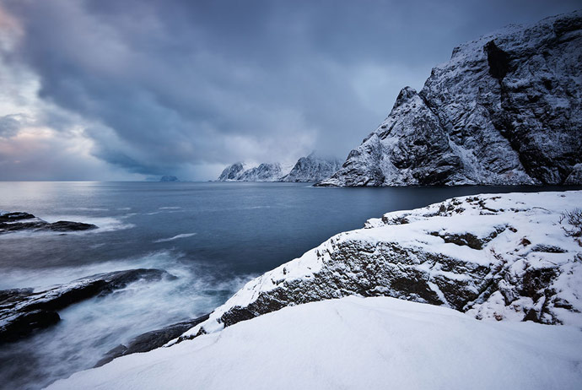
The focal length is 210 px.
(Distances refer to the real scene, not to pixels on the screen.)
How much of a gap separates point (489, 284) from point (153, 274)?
16.5 m

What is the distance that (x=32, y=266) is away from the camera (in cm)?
1569

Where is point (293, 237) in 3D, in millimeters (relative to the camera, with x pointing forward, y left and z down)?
(23328, -230, 4638)

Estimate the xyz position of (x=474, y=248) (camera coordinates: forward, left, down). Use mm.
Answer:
(5883, -5037, 1471)

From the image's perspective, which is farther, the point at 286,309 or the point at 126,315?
the point at 126,315

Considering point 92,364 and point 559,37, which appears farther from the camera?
point 559,37

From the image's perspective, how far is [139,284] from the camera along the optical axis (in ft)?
41.3

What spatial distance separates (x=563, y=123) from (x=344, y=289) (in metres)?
106

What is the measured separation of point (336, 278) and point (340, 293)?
1.40ft

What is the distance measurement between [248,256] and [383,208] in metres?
30.1

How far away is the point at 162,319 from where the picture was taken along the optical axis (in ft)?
32.6

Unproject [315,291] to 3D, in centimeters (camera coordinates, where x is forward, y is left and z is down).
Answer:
(657, -76, 296)

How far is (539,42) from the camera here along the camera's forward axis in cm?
7656

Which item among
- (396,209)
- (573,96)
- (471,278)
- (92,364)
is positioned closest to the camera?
(471,278)

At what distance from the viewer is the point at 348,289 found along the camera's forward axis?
6.30 meters

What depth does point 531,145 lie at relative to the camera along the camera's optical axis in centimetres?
7200

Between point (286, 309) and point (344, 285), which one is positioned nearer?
point (286, 309)

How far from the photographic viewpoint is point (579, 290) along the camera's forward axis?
3676 mm

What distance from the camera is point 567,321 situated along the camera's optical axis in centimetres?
334

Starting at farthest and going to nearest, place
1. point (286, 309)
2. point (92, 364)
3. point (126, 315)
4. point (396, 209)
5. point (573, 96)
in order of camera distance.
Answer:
point (573, 96) → point (396, 209) → point (126, 315) → point (92, 364) → point (286, 309)

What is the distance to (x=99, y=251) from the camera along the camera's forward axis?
18609mm

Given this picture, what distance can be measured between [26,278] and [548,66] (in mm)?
131122

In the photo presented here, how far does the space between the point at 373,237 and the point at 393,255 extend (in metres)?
0.72
